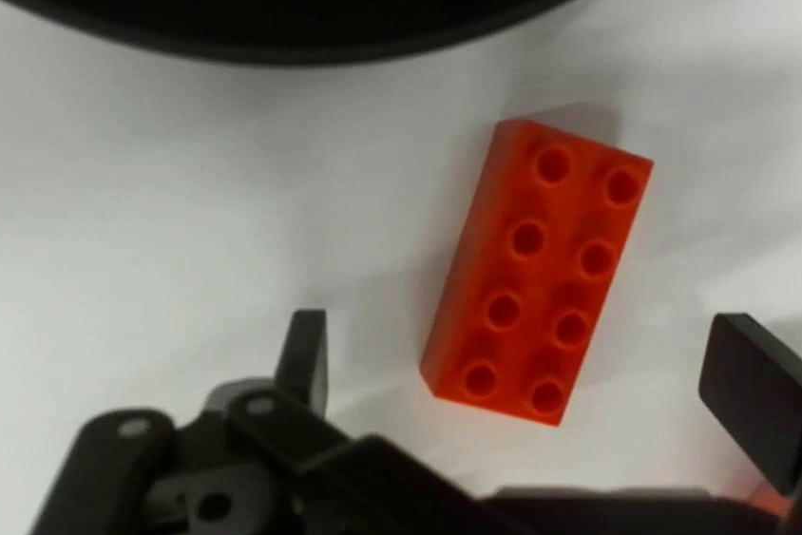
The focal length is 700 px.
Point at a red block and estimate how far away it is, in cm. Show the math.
Location: (562, 183)
Edge pixels: (488, 408), (577, 136)
Size in the image = √((577 - 488)² + (408 - 136)²) = 286 px
Physical size ≈ 6.2 cm
Depth = focal length · physical size / size in the image = 700 · 6.2 / 286 = 15.2 cm
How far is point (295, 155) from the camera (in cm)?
15.9
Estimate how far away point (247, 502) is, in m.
0.115
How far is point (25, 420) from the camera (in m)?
0.164
